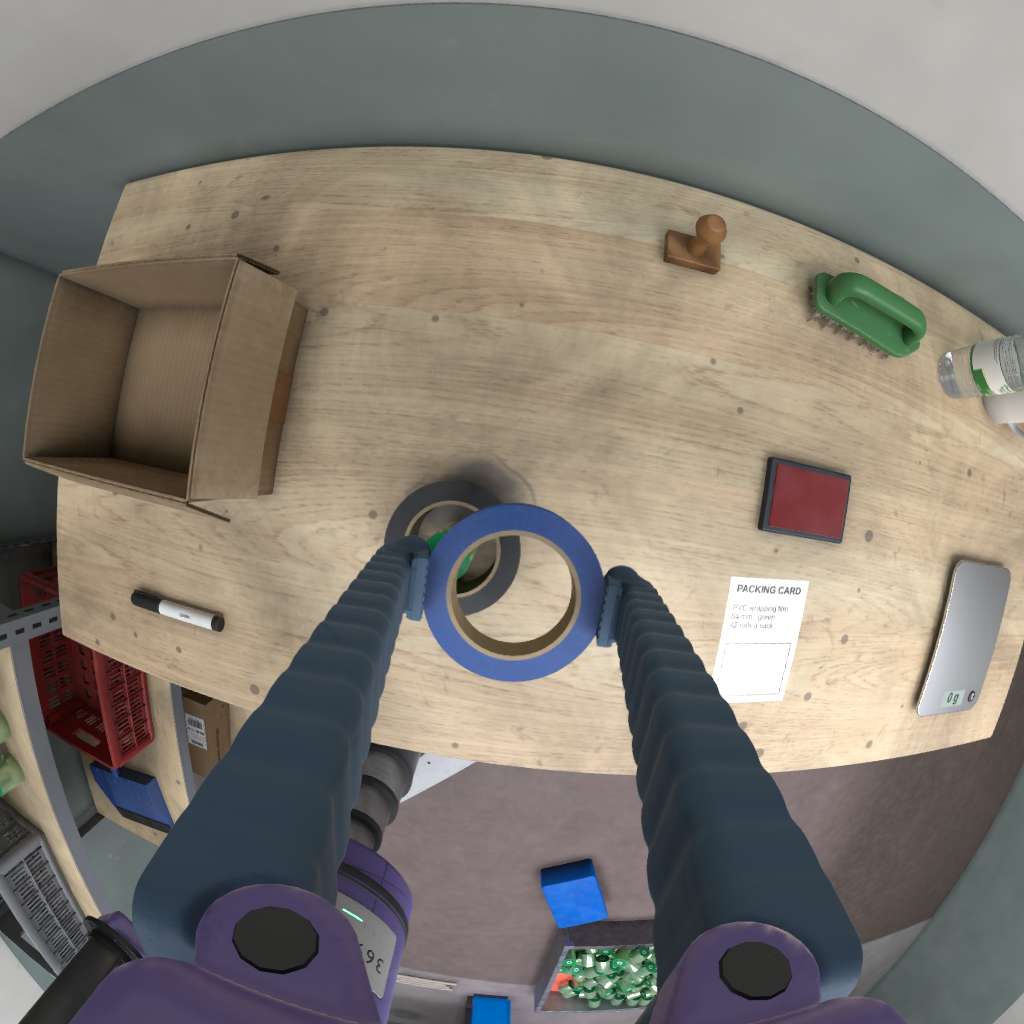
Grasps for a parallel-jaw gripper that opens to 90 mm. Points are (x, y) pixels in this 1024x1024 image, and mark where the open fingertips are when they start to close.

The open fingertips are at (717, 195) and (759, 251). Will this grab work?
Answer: No

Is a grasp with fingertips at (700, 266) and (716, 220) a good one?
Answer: Yes

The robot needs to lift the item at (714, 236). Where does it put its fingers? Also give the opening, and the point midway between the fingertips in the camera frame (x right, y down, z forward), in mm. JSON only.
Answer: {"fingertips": [[684, 209], [726, 267]], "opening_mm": 70, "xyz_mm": [181, -257, 374]}

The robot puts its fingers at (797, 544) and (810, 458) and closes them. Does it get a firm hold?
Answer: Yes

